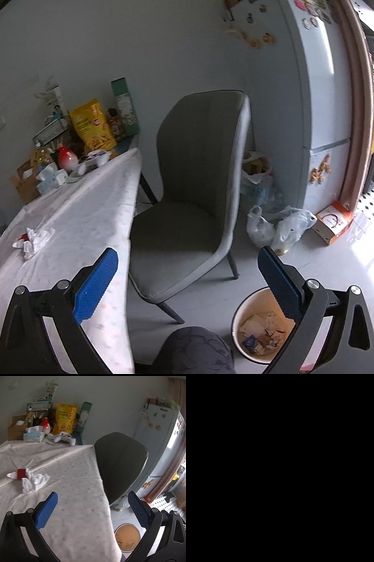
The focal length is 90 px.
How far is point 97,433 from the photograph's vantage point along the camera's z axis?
1.006m

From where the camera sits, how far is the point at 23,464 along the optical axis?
0.293 m

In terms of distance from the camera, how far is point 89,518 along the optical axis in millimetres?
221

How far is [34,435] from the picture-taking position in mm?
439

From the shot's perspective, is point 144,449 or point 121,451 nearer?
point 144,449

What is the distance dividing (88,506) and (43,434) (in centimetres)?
53.0

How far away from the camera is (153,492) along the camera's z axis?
1.153 metres

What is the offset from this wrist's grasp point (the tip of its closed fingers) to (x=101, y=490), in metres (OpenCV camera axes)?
(0.032, 0.048, 0.194)

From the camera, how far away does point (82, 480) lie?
0.339 metres

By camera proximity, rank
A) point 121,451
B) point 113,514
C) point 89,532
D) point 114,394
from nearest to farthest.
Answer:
point 89,532 → point 121,451 → point 114,394 → point 113,514

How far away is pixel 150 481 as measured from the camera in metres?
0.952

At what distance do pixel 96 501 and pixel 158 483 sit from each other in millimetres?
1278

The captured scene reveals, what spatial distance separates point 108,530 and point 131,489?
3.368 feet

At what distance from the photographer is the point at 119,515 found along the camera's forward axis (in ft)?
3.301

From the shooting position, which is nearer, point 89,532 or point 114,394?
point 89,532

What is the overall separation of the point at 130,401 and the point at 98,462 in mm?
894

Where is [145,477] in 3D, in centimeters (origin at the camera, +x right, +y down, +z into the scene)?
(62.3, 10.3, 91.6)

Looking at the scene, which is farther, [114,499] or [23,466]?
[114,499]

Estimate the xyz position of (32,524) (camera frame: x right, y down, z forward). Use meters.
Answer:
(-0.047, 0.044, 0.046)

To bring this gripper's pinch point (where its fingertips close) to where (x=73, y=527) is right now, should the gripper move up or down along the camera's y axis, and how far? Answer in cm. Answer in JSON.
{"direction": "down", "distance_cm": 11.9}

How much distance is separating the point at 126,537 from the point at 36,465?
834 mm

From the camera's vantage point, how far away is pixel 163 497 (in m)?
1.479

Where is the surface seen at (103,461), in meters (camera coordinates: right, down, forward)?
(0.092, -0.067, 0.742)

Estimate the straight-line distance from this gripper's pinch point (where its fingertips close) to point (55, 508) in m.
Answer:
0.155

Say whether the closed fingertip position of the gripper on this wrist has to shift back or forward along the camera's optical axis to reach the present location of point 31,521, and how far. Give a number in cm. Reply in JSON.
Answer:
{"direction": "back", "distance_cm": 8.2}

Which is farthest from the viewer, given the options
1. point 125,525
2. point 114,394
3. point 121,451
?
point 114,394

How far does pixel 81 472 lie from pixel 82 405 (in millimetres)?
744
